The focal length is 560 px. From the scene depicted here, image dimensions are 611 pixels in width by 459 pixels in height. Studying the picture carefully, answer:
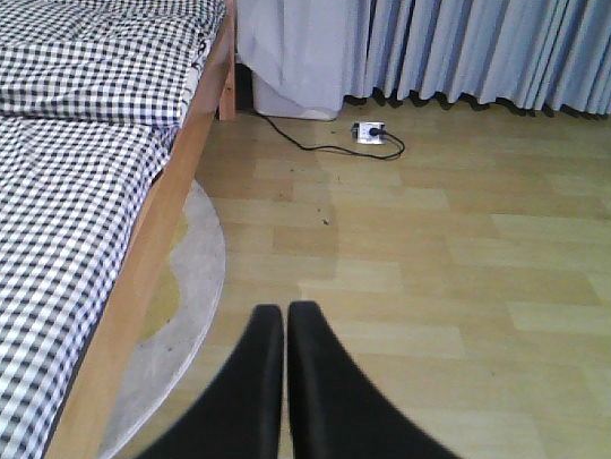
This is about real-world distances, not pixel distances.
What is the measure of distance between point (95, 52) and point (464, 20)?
154.5 cm

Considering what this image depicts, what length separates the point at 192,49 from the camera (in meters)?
1.26

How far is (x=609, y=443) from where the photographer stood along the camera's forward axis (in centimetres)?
116.9

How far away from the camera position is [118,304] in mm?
850

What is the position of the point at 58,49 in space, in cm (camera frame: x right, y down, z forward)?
(-49.3, -36.0, 108.9)

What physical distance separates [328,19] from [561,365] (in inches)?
53.14

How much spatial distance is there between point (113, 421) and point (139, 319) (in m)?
0.27

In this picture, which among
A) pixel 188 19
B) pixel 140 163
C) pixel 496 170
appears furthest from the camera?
pixel 496 170

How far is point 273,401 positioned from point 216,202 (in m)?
1.67

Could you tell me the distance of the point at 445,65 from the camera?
7.466 feet

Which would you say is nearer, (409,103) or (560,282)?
(560,282)

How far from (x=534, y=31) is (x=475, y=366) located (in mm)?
1469

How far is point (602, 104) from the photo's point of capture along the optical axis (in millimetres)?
2304

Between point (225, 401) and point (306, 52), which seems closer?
point (225, 401)

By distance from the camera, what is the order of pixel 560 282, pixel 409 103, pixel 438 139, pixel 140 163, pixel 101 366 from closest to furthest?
pixel 101 366 → pixel 140 163 → pixel 560 282 → pixel 438 139 → pixel 409 103

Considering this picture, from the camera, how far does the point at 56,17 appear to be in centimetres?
126.5

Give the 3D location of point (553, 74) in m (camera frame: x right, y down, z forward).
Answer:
(0.988, -0.620, 2.255)

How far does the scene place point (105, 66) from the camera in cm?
107.9

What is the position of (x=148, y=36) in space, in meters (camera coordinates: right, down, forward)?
(-0.342, -0.420, 1.193)

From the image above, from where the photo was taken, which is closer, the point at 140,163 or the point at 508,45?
the point at 140,163

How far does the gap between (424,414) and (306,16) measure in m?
1.41

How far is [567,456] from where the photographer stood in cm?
114.0

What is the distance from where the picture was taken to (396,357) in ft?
4.26
